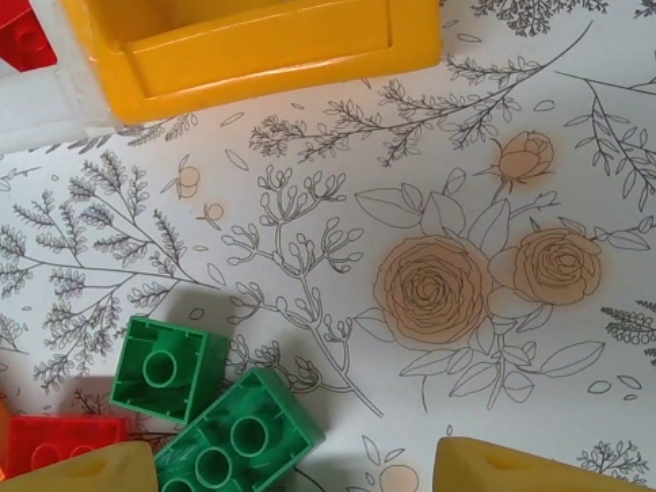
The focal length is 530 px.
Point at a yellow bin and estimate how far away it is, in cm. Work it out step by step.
Position in the image: (180, 33)
Edges: (76, 30), (439, 30)
Span in pixels = 439 - 76 = 363 px
True span ≈ 12.1 cm
Depth = focal length · true span / span in pixels = 530 · 12.1 / 363 = 17.7 cm
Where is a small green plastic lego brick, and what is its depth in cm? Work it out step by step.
Position in the image: (171, 365)
Edges: (121, 358), (219, 384)
Span in pixels = √((219 - 121)² + (384 - 358)²) = 101 px
True span ≈ 3.6 cm
Depth = focal length · true span / span in pixels = 530 · 3.6 / 101 = 18.9 cm
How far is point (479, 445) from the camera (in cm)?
8.6
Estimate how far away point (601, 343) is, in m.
0.17
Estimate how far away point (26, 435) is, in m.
0.19
